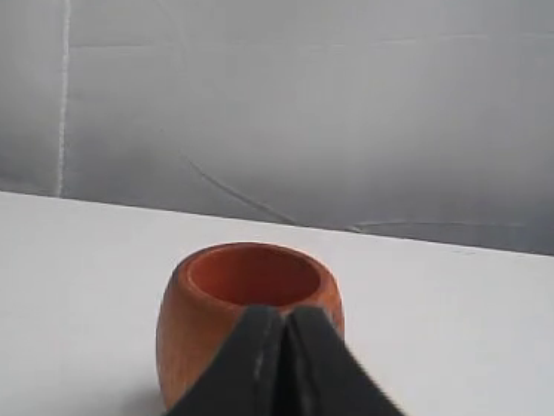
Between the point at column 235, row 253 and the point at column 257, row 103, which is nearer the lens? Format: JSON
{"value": "point at column 235, row 253"}

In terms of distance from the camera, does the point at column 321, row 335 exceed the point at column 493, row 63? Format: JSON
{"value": false}

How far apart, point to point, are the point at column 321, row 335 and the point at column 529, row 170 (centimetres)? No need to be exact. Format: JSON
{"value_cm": 73}

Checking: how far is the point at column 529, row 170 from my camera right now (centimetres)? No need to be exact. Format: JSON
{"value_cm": 78}

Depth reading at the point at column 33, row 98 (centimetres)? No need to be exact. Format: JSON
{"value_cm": 82}

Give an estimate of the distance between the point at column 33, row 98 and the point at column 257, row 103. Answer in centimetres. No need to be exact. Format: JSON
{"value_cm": 25}

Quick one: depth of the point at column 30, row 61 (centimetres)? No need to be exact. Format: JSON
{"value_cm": 80}

